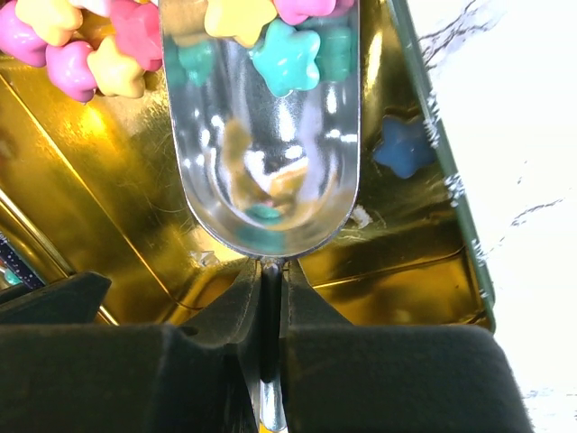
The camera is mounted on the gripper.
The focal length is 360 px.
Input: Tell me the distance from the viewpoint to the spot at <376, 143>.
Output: 5.3 inches
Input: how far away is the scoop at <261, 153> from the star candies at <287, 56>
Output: 1.3 inches
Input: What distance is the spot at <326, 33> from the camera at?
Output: 4.4 inches
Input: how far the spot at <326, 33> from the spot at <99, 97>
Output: 4.3 inches
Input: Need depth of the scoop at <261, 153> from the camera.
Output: 4.9 inches
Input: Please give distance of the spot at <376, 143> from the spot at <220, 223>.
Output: 2.6 inches
